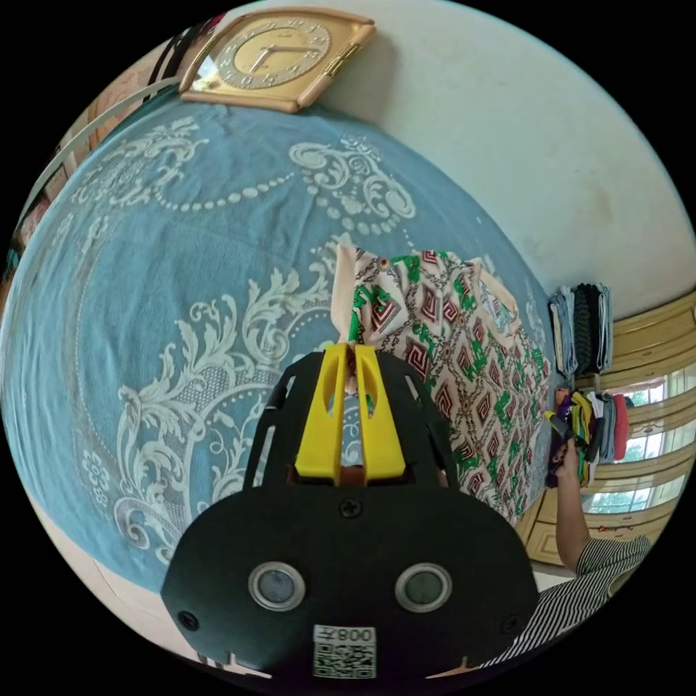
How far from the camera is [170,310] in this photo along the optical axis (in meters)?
0.123

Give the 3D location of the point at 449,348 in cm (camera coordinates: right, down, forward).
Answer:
(12.6, -0.8, 24.1)

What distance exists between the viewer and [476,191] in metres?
0.413

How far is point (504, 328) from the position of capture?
1.145 feet

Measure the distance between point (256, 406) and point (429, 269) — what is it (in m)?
0.252

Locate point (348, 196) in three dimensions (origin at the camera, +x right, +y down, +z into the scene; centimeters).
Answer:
(-0.3, -21.0, 22.4)

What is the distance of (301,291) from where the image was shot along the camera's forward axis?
17.7 cm

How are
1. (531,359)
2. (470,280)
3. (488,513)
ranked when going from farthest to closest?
(531,359) → (470,280) → (488,513)

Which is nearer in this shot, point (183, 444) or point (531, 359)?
point (183, 444)

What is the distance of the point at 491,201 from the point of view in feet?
1.395

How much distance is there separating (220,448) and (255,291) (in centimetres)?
13.0

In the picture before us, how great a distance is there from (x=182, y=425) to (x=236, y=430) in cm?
4.4

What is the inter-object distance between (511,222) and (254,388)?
0.845m

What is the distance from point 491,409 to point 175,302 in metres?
0.423

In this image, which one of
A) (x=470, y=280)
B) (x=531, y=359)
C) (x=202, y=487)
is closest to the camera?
(x=202, y=487)

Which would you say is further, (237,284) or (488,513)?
(237,284)

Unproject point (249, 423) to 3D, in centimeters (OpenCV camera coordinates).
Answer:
(-7.8, 5.3, 13.9)

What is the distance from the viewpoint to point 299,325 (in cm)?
17.1

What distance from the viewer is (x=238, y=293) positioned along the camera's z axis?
0.151m

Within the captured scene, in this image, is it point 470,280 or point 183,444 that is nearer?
point 183,444

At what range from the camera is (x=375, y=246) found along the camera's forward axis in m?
0.227

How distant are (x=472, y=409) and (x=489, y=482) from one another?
0.153m

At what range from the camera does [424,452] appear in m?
0.066
